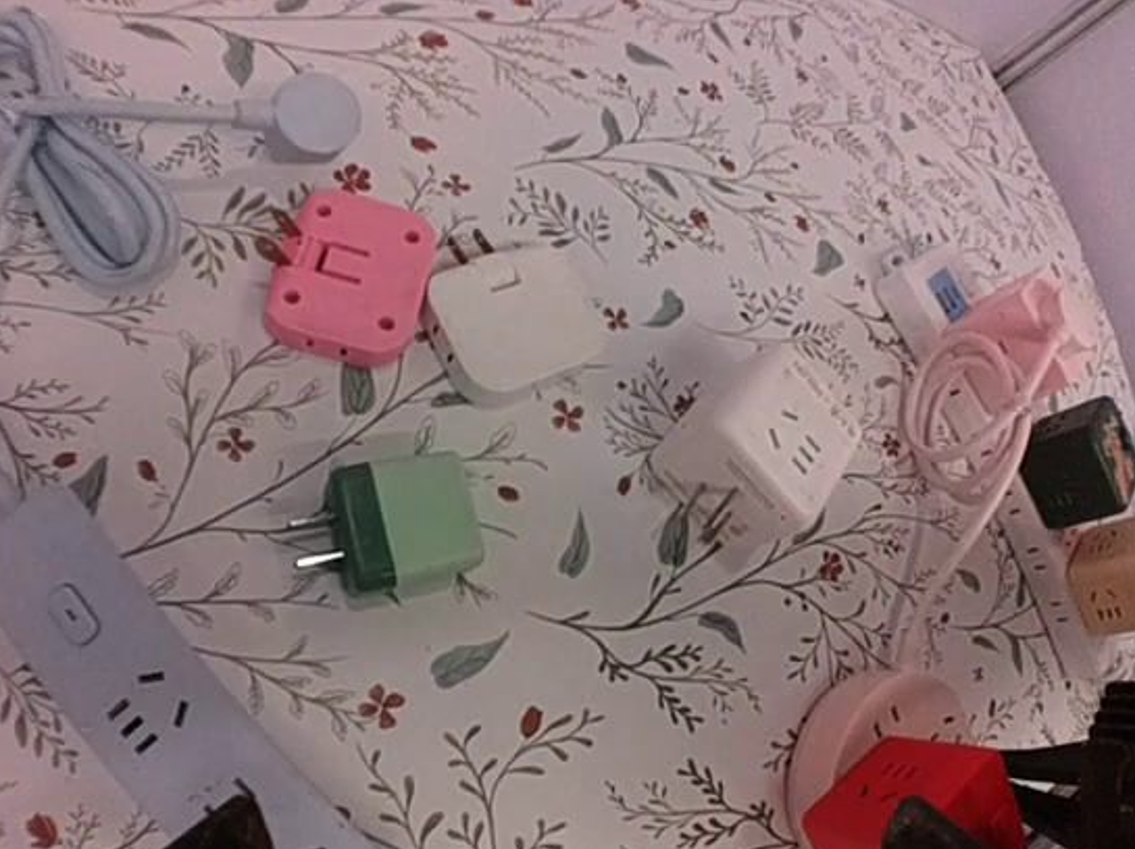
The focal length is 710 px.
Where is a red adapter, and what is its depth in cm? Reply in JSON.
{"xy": [963, 781], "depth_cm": 21.2}
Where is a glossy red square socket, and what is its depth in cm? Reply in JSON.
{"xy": [346, 296], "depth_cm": 24.1}
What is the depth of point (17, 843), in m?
0.162
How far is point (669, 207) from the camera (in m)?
0.338
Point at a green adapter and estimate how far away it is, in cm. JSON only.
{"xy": [402, 521], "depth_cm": 21.9}
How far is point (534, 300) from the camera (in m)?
0.272
